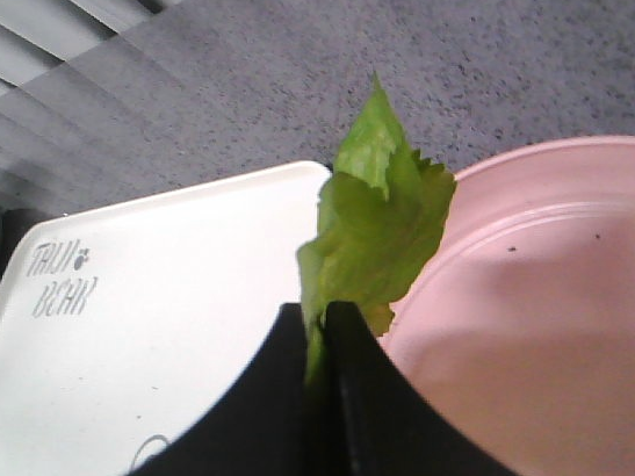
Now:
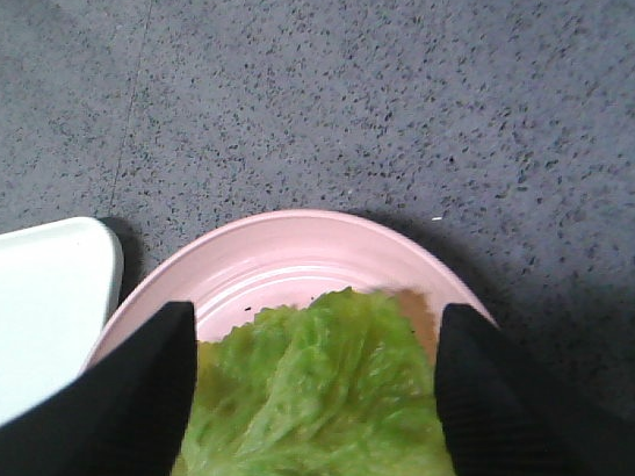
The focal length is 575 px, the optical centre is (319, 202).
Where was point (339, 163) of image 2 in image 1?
[585, 105]
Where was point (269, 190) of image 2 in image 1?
[500, 136]
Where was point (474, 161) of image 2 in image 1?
out of view
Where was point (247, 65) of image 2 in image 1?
[474, 18]
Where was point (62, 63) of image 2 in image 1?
[282, 32]
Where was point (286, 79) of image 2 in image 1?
[518, 28]
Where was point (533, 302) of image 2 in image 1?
out of view
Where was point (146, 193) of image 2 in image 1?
hidden
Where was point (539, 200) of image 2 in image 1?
out of view
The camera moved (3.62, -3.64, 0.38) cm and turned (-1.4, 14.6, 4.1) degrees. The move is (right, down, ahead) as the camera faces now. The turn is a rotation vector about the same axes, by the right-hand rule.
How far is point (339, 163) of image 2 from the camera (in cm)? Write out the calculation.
Match in image 1: (585, 105)
Lens distortion: small
Without the rotation = (585, 105) rotated by (1.4, -14.6, -4.1) degrees = (416, 86)
Parallax in x = 416 - 339 = 77 px
Pixels from centre = 416 - 319 = 97 px
Depth = (focal length * move right - pixels from centre * move ahead) / parallax = (575 * 3.62 - 97 * 0.38) / 77 = (2081.5 - 36.86) / 77 = 2044.64 / 77 = 26.6 cm
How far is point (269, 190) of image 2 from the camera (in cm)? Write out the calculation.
Match in image 1: (500, 136)
Lens distortion: small
Without the rotation = (500, 136) rotated by (1.4, -14.6, -4.1) degrees = (343, 118)
Parallax in x = 343 - 269 = 74 px
Pixels from centre = 343 - 319 = 24 px
Depth = (focal length * move right - pixels from centre * move ahead) / parallax = (575 * 3.62 - 24 * 0.38) / 74 = (2081.5 - 9.12) / 74 = 2072.38 / 74 = 28.0 cm
